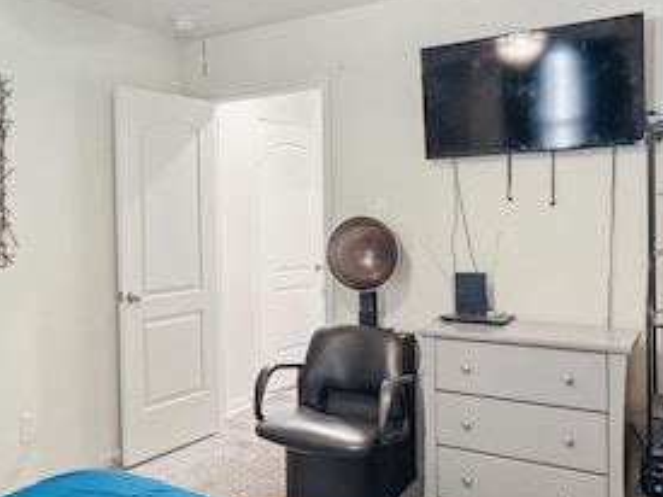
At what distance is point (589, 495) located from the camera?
119 inches

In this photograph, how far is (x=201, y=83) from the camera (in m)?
4.37

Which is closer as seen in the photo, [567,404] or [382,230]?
[567,404]

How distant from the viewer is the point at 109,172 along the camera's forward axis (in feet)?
12.4

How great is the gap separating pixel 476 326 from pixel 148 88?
88.6 inches

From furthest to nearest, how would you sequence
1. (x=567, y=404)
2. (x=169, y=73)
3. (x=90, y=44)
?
(x=169, y=73) → (x=90, y=44) → (x=567, y=404)

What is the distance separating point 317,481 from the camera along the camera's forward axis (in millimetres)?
3219

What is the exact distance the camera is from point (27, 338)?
3.29 m

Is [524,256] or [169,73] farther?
[169,73]

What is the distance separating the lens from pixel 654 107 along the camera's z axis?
329 cm

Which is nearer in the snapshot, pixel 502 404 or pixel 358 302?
pixel 502 404

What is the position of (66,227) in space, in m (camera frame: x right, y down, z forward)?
(-1.36, -0.11, 3.52)

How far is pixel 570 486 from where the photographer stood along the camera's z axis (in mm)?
3064

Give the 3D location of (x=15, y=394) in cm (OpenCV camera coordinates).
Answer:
(-149, 69, 322)

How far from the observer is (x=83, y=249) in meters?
3.63

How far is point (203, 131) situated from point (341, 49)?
3.15 feet

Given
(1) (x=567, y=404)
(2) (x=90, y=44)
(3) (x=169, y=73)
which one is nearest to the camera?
(1) (x=567, y=404)

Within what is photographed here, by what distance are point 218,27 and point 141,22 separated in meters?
0.45

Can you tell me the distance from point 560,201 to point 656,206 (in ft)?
1.25

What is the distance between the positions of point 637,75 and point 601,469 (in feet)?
5.23

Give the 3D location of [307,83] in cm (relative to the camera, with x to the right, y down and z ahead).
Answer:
(-16, -92, 402)

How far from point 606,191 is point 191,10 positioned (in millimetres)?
2200

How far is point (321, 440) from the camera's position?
10.0 feet
